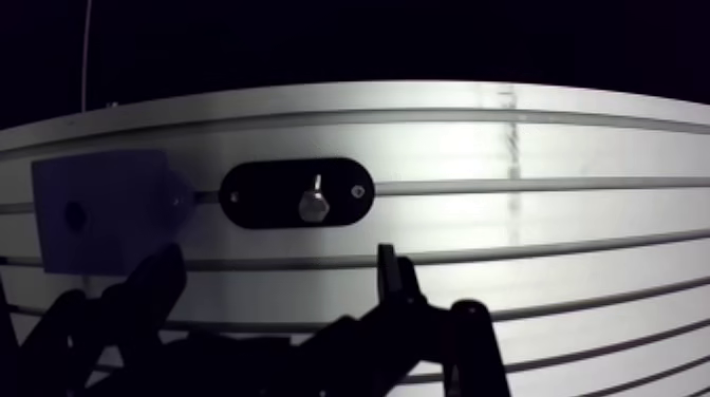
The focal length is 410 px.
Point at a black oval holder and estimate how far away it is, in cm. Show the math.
Pixel: (264, 185)
Endpoints: (219, 196), (374, 190)
Size in pixels = √((374 − 219)² + (196 − 190)²) = 155 px
True size ≈ 10.5 cm
Depth = focal length × true size / size in pixels = 410 × 10.5 / 155 = 27.8 cm
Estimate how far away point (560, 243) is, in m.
0.281
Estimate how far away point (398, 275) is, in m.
0.143
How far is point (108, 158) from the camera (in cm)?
20.2
